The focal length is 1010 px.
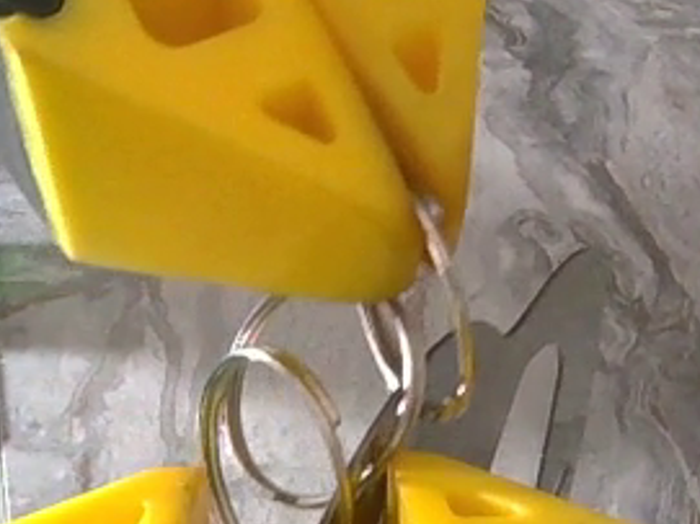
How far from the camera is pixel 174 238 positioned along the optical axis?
9.3 cm

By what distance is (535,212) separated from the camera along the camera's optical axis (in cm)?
53.8

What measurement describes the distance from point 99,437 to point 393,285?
0.372 meters

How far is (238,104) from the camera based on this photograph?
0.081m

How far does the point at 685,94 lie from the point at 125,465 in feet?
1.294

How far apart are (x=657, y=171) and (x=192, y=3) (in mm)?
510

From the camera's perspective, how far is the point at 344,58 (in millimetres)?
85

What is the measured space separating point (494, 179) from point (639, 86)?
0.426 ft

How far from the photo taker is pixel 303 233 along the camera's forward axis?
87 millimetres

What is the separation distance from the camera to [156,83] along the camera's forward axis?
79mm

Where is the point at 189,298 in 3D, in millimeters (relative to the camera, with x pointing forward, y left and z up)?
(492, 78, -17)

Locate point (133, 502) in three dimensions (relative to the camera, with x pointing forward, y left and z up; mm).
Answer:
(85, 18, -20)

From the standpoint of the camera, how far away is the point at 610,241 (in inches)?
20.64

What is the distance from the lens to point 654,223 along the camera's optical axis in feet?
1.757

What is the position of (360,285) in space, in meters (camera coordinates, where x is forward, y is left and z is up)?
(0.091, -0.001, -0.002)

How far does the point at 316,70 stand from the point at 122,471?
37.0cm

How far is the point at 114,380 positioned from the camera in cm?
45.8

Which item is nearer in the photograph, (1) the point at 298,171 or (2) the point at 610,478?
(1) the point at 298,171
